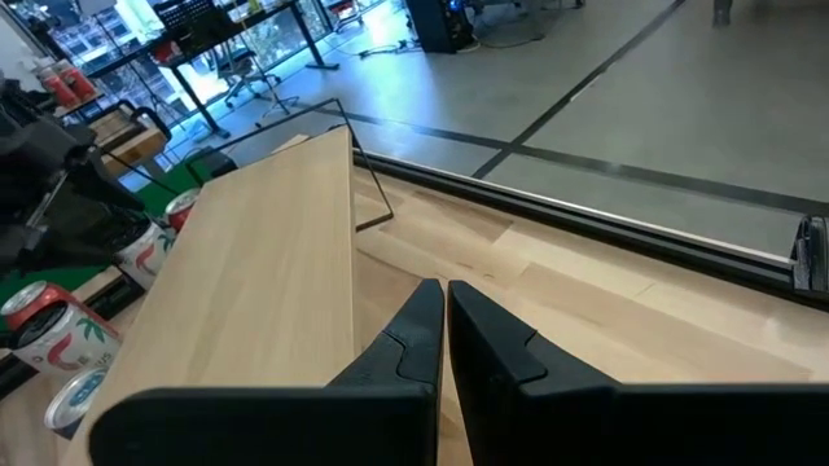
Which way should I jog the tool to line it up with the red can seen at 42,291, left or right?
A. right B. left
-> B.
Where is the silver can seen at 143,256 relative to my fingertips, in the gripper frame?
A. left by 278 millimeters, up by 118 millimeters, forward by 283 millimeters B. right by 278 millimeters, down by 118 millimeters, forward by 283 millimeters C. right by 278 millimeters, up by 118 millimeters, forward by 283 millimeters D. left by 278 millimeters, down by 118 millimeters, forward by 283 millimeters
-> D.
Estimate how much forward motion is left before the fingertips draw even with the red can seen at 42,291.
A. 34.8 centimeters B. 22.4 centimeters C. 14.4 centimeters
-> B.
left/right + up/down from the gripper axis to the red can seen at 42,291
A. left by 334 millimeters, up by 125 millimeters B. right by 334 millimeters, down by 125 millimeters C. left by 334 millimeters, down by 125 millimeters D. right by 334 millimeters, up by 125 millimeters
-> C.
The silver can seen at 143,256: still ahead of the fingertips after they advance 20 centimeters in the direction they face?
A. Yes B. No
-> A.
